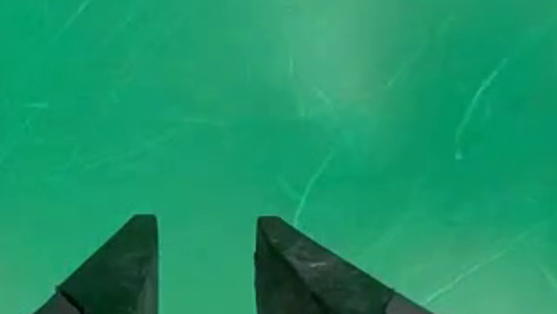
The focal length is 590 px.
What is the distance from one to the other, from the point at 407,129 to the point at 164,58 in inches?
2.59

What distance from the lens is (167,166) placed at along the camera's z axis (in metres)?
0.16

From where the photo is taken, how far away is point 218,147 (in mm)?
159

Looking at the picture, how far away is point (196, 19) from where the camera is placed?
0.16 m

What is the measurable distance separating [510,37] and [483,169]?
0.03 metres

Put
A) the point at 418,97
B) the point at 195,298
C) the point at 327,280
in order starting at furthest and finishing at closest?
the point at 195,298
the point at 418,97
the point at 327,280

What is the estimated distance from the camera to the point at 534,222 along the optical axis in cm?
14.3

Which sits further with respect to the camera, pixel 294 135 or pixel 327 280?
pixel 294 135

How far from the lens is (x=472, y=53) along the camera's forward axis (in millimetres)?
141

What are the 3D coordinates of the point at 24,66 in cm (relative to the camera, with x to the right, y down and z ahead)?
(-7.9, -2.8, 17.1)

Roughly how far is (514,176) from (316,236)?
0.153 feet

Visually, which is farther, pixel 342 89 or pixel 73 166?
pixel 73 166

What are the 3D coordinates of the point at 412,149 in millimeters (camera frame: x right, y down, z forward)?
(31, -2, 147)

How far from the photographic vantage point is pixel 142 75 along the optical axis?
162 millimetres

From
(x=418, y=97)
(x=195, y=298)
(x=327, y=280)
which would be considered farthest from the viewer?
(x=195, y=298)

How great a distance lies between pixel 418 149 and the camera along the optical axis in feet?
0.48

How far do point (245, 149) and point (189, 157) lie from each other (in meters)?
0.02

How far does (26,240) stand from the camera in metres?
0.18

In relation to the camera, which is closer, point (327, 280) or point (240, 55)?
point (327, 280)

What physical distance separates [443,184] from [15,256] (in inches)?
5.13

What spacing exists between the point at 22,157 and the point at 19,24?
42mm

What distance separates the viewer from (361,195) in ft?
0.50

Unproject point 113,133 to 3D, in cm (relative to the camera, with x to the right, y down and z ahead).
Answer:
(-4.8, -0.7, 16.6)
